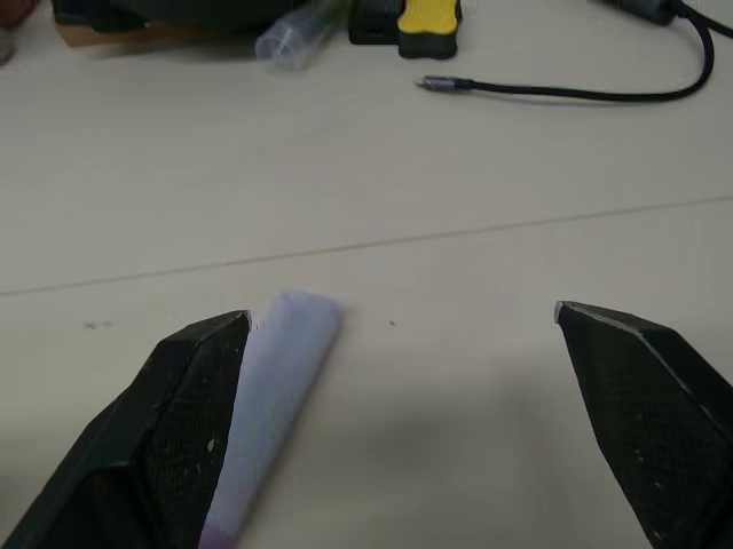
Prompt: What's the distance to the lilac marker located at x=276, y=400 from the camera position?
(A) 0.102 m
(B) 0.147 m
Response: (B)

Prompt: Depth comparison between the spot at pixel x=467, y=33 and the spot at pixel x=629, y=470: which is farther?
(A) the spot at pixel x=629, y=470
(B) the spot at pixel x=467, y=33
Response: (B)

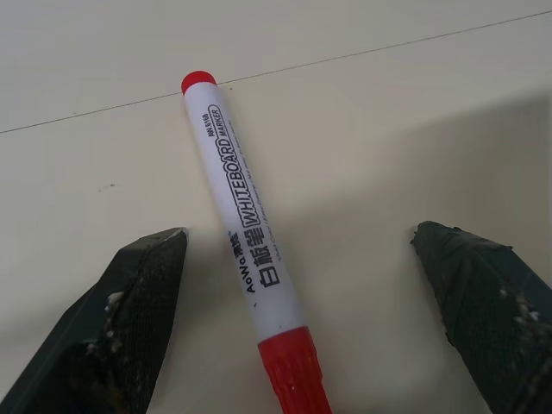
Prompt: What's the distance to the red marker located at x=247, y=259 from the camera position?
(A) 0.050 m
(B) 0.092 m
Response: (B)

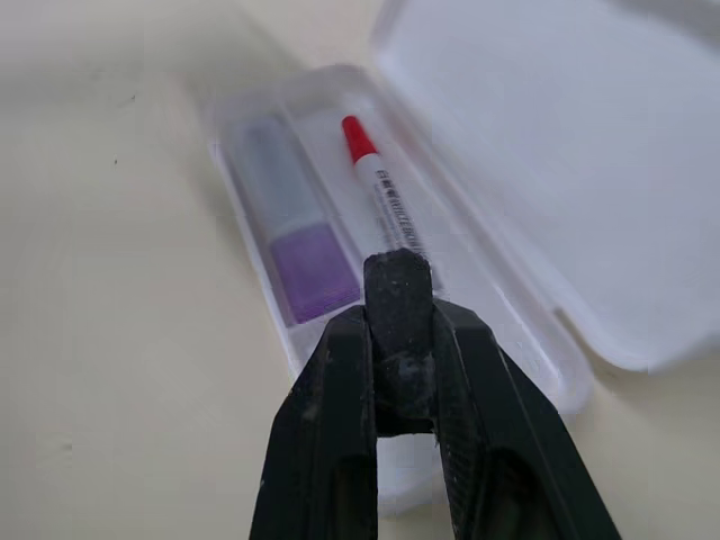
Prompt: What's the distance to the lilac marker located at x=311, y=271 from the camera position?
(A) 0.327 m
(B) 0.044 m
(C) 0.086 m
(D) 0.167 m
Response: (D)

